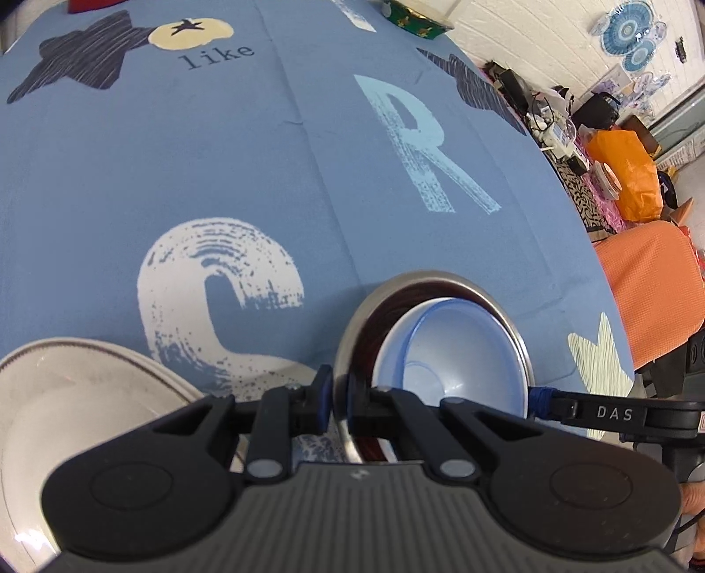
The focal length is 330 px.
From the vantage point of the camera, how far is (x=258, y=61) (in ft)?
0.906

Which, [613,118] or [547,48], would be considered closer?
[547,48]

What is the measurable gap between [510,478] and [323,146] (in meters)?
0.272

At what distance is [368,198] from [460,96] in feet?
1.056

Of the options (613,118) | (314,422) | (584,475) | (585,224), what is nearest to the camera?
(584,475)

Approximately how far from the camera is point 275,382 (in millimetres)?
179

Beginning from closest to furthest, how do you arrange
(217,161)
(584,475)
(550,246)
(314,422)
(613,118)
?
(584,475), (314,422), (217,161), (550,246), (613,118)

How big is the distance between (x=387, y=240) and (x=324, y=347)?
3.91 inches

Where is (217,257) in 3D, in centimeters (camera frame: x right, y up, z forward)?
(-9.1, 2.2, 19.0)

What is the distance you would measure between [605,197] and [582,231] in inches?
26.66

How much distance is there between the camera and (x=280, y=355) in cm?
18.7

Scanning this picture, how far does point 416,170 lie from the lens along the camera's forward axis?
30.2cm

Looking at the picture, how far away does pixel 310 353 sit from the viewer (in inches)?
7.68

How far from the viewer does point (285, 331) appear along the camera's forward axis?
0.634 feet

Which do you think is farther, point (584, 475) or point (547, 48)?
point (547, 48)

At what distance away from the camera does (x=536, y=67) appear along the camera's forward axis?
0.818m

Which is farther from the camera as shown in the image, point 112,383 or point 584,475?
point 112,383

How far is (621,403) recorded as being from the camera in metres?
0.125

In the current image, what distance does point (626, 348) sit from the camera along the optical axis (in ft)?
1.319

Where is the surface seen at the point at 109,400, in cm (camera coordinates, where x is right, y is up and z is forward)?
(-11.8, -4.9, 11.2)

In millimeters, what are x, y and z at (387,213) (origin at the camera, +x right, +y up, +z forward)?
(19, 65, 263)

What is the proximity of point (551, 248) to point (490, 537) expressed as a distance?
0.408 metres

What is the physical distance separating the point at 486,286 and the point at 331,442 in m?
0.192
